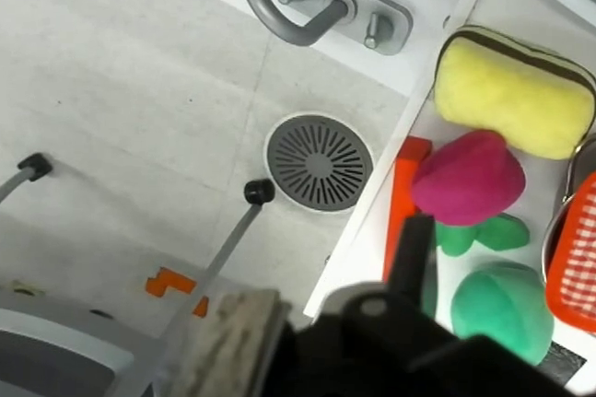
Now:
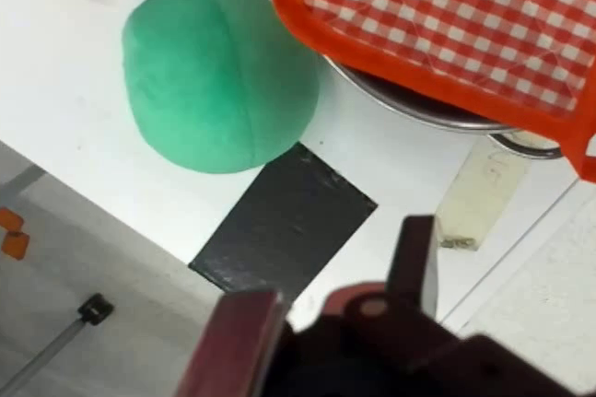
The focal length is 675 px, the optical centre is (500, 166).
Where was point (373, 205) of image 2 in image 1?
[584, 360]
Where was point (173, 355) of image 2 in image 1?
hidden
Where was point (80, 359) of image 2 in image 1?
hidden
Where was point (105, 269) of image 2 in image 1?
hidden
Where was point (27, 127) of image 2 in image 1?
hidden
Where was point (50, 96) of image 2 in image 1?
hidden
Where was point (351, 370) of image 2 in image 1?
on the gripper
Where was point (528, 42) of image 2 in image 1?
out of view
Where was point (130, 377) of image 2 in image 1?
out of view
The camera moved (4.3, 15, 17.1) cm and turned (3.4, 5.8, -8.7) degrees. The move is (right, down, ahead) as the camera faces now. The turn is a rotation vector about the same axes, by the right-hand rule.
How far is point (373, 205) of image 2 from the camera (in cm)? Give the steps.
In image 1: (584, 360)
Lens distortion: small
With the camera's turn undone = (584, 360) rotated by (-3.4, -5.8, 8.7) degrees = (483, 408)
Parallax in y = 408 − 205 = 203 px
Pixels from centre = 408 − 166 = 242 px
Depth = (focal length × move down − pixels from centre × move ahead) / parallax = (675 × 15 − 242 × 17.1) / 203 = (10125 − 4138.2) / 203 = 5986.8 / 203 = 29.5 cm
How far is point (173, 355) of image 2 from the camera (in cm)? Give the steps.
In image 1: hidden, so can't triangulate
Depth by eye ≈ 148.8 cm
